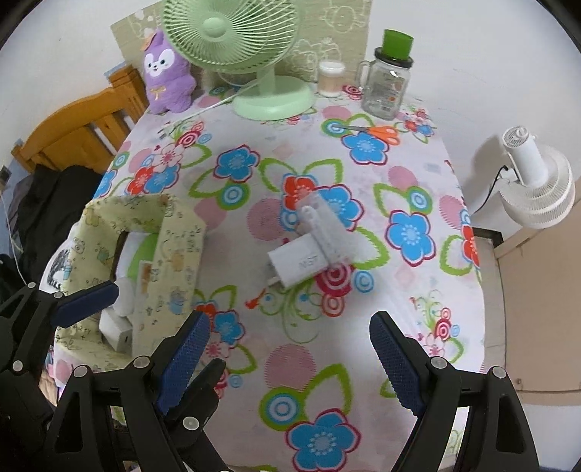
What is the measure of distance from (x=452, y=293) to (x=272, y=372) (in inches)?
10.07

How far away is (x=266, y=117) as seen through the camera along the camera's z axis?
1.343ft

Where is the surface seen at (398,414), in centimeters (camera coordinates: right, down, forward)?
(13.1, 21.0, 19.8)

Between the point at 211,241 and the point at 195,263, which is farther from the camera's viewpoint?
the point at 211,241

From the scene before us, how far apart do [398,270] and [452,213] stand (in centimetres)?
15.1

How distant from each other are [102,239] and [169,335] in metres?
0.178

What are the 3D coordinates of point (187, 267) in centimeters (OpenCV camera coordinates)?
(-11.7, 3.4, 24.7)

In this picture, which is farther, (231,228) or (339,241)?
(231,228)

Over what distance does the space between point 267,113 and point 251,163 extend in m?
0.127

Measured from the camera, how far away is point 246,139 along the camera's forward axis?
1.278ft

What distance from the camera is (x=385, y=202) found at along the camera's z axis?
0.322 metres

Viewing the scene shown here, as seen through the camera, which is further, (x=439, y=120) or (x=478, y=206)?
(x=478, y=206)

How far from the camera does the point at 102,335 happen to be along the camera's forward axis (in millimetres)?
232

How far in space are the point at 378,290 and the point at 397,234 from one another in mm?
85

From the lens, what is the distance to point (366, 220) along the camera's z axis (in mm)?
310

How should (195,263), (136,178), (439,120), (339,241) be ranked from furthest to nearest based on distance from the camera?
(439,120)
(136,178)
(195,263)
(339,241)

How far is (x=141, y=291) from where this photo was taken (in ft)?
0.733

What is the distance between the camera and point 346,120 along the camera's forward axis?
1.335 ft

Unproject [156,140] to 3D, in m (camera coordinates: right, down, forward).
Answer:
(-0.286, -0.209, 0.415)

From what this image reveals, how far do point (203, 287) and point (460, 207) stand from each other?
413mm

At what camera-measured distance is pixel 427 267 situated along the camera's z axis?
277 mm

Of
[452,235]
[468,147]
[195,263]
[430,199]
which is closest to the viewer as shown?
[195,263]

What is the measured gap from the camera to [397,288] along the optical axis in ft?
0.878
